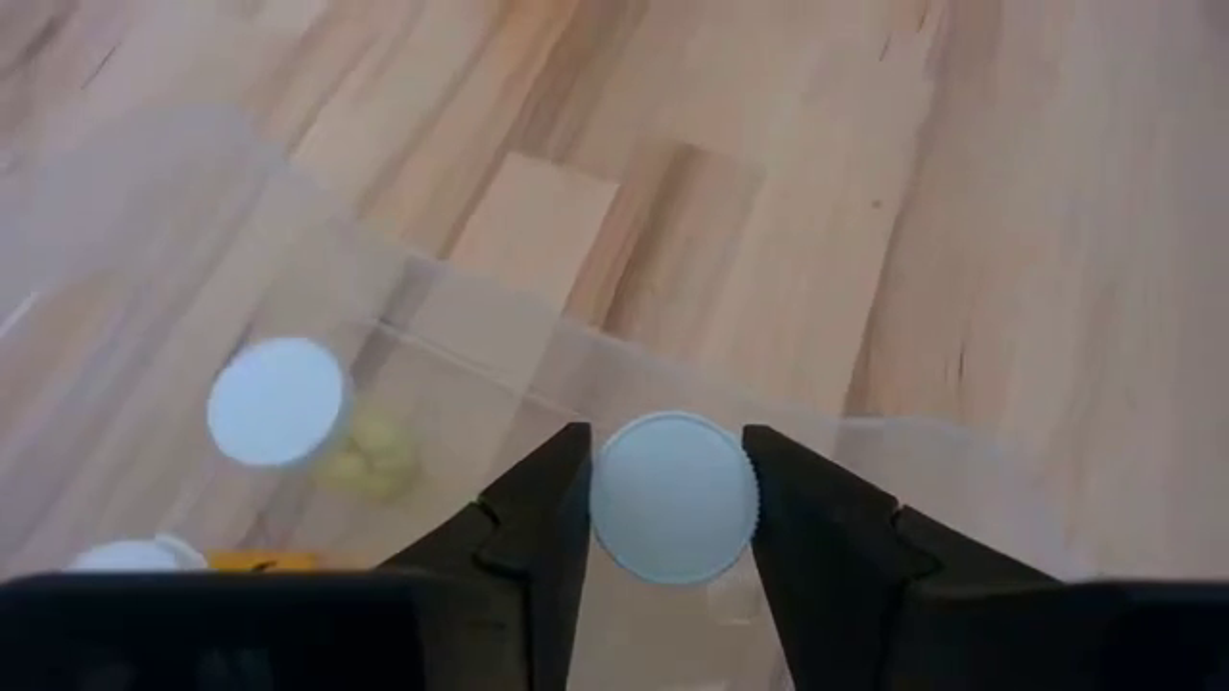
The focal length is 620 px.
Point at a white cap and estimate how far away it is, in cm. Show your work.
Location: (676, 490)
Edge pixels: (674, 411), (674, 582)
Span in pixels = 582 - 411 = 171 px
Actual span ≈ 2.4 cm
Depth = focal length · actual span / span in pixels = 620 · 2.4 / 171 = 8.7 cm
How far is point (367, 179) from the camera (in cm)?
21.1
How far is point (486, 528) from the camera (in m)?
0.068
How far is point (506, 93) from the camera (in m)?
0.226
